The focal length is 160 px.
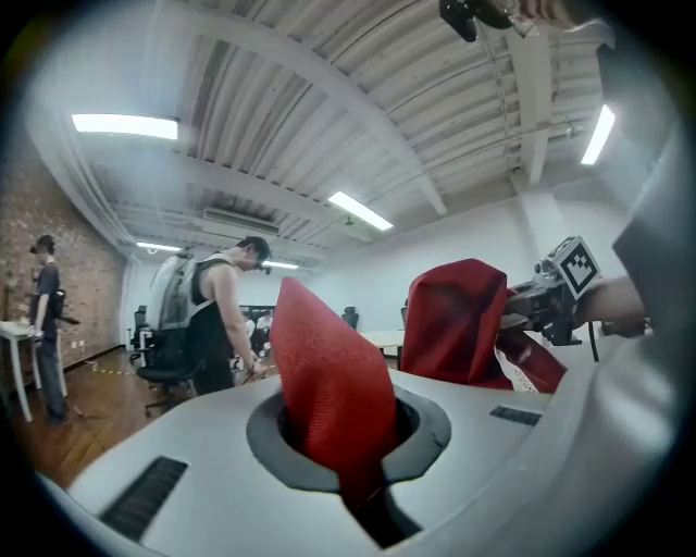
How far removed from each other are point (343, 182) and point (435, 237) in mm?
1941

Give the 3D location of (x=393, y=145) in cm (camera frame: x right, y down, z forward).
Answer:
(46.8, -138.5, 140.8)

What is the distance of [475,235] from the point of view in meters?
2.333

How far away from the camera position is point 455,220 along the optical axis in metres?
2.576

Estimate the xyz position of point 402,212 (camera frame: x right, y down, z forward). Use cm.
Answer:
(113.0, -134.5, 317.2)

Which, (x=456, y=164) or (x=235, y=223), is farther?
(x=235, y=223)

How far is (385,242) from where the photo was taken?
362.3cm

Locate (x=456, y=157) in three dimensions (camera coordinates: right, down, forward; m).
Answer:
(1.487, -1.663, 1.713)

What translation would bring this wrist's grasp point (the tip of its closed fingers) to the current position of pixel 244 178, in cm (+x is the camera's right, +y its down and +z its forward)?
(-144.3, -141.5, 172.5)

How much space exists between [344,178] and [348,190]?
0.286m

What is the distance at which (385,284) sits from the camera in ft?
11.695

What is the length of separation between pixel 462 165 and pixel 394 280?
2430 mm

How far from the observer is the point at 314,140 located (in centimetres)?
154.4

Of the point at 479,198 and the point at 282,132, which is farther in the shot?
the point at 479,198

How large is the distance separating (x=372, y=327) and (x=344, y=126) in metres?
3.683

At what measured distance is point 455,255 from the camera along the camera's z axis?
8.481 feet

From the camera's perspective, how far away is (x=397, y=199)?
2735 millimetres

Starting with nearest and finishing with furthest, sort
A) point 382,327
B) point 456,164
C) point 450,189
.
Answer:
point 456,164 < point 450,189 < point 382,327

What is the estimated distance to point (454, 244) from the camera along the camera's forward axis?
8.526 feet

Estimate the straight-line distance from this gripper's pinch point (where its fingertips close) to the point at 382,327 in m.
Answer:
3.653

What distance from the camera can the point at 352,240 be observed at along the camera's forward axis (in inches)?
170.41

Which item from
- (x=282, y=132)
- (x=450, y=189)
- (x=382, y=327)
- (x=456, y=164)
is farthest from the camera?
(x=382, y=327)

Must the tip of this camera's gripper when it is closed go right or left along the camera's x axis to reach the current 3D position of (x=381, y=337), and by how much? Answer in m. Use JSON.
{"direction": "right", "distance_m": 0.405}

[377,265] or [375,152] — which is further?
[377,265]

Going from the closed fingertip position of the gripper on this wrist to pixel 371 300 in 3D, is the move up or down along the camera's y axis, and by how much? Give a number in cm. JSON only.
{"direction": "down", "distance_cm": 49.5}

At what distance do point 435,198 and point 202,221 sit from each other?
3.870 m

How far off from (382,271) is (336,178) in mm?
2171
